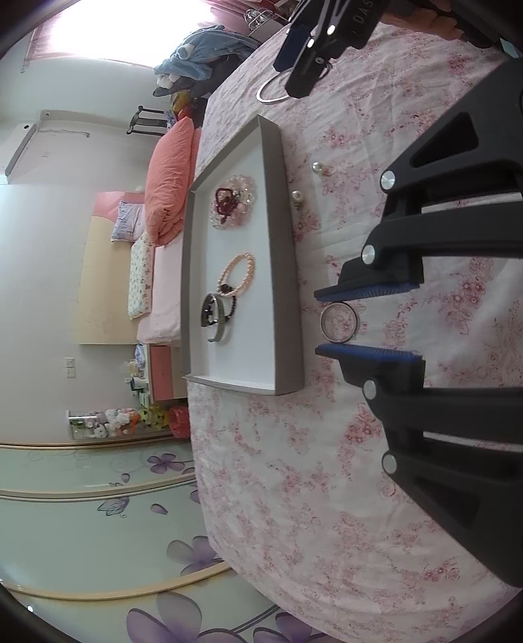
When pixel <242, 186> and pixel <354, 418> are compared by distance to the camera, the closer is pixel <354, 418>.
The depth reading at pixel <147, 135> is 215.9 centimetres.
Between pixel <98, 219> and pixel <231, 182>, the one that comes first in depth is pixel <231, 182>.
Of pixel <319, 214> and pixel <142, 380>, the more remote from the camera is pixel <142, 380>.
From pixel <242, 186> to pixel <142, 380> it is 185.3 centimetres.
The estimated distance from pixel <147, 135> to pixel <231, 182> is 314.1 centimetres.
